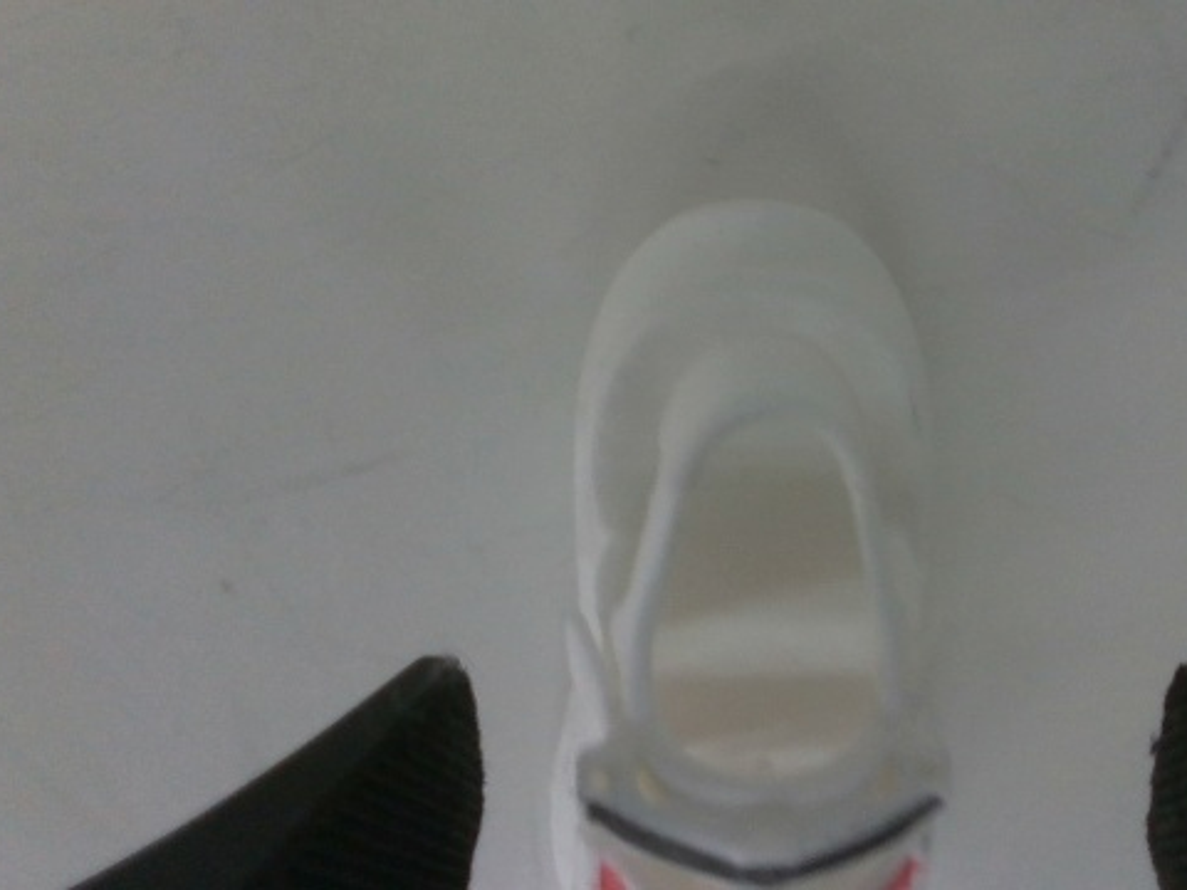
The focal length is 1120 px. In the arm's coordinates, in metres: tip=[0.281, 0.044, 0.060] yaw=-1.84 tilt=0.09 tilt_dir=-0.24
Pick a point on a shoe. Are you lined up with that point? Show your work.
Shoe: pixel (757, 535)
Going straight down, the gripper lands at: (807, 584)
Offset right in the image ≈ -0.007 m
Offset up in the image ≈ 0.007 m
Image right, in the arm's axes = (cos(yaw), sin(yaw)) = (cos(-1.84), sin(-1.84)) = (-0.266, -0.964)
Image up, in the arm's axes = (-sin(yaw), cos(yaw)) = (0.964, -0.266)
Move = offset right × image right + offset up × image up = -0.007 × (-0.266, -0.964) + 0.007 × (0.964, -0.266) = (0.009, 0.005) m
Goal = tip + move = (0.281, 0.044) + (0.009, 0.005) = (0.290, 0.049) m
Distance to move = √(0.009² + 0.005²) = 0.010 m
Lined up (within 0.02 m)? 0.010 < 0.02, so yes
